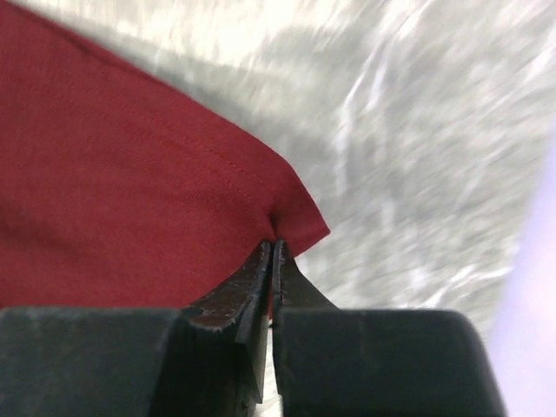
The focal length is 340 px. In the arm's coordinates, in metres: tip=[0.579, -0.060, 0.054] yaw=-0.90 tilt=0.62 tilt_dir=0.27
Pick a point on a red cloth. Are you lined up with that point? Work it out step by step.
Red cloth: pixel (137, 197)
Where the gripper would land if lowered straight down: (261, 228)
Gap right in the picture ≈ -0.057 m
Gap up in the picture ≈ 0.018 m
Picture right, in the arm's axes = (cos(yaw), sin(yaw)) = (cos(-0.90), sin(-0.90)) = (0.622, -0.783)
Picture up, in the arm's axes = (-sin(yaw), cos(yaw)) = (0.783, 0.622)
Move = gap right × picture right + gap up × picture up = -0.057 × (0.622, -0.783) + 0.018 × (0.783, 0.622) = (-0.021, 0.056) m
Goal = tip + move = (0.579, -0.060) + (-0.021, 0.056) = (0.558, -0.004) m
Length of the move = √((-0.021)² + 0.056²) = 0.060 m
Lined up (within 0.02 m)? 0.060 ≥ 0.02, so no
